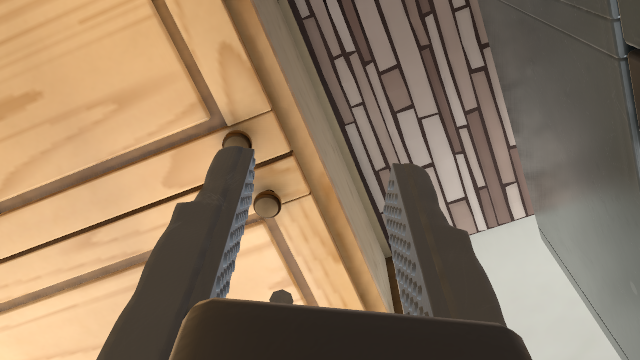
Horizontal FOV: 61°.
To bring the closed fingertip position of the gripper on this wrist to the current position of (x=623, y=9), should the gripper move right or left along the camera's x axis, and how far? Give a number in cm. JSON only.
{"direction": "right", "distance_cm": 15.1}

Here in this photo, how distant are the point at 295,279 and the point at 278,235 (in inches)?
2.55

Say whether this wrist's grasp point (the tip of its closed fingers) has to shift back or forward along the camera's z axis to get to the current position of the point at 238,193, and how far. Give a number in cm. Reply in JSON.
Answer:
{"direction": "back", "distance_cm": 3.2}

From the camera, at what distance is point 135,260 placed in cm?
65.3

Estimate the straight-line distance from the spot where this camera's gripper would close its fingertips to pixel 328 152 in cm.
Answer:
61.5

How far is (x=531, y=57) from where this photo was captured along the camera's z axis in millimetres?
459

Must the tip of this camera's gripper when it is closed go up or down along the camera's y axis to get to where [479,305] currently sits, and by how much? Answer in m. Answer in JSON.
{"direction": "down", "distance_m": 0.024}

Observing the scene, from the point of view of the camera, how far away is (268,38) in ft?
1.818

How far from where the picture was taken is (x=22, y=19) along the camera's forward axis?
524 millimetres

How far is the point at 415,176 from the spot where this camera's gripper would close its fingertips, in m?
0.030

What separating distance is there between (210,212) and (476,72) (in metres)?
0.803

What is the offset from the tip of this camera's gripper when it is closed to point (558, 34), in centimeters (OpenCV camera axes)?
(16.2, -9.9, 20.5)

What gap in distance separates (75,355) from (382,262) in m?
0.494

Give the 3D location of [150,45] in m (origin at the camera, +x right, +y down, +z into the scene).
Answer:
(-0.165, -0.131, 0.534)

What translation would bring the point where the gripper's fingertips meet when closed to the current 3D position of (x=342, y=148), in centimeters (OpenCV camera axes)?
(3.7, -5.2, 74.4)

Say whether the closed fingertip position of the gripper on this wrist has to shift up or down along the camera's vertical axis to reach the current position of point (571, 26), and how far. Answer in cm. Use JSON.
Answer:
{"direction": "up", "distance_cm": 9.6}

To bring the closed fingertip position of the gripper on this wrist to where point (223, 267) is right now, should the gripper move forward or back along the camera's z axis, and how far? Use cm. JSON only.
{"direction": "back", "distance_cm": 5.3}

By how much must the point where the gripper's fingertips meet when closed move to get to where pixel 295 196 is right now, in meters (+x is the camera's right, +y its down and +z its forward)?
(-0.027, 0.018, 0.434)

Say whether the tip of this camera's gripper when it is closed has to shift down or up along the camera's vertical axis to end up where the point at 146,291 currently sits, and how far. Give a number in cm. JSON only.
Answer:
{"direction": "down", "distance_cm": 2.0}

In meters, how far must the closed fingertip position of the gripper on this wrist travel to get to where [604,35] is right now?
0.219
